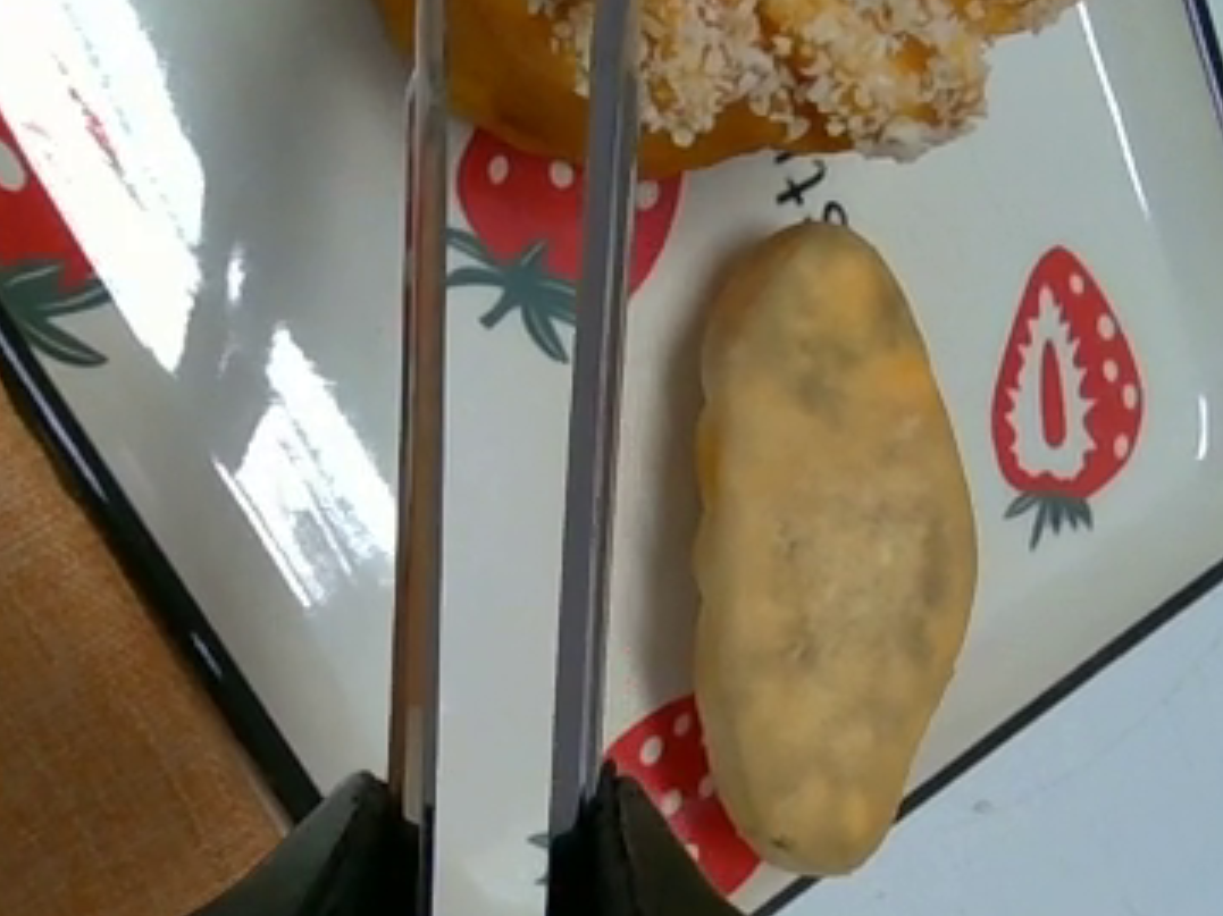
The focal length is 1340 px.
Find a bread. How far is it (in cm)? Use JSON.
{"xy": [832, 556], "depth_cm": 26.2}
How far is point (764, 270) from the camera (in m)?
0.26
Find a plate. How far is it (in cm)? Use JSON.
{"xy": [151, 175], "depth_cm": 23.7}
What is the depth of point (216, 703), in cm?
24.7
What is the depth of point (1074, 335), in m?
0.32
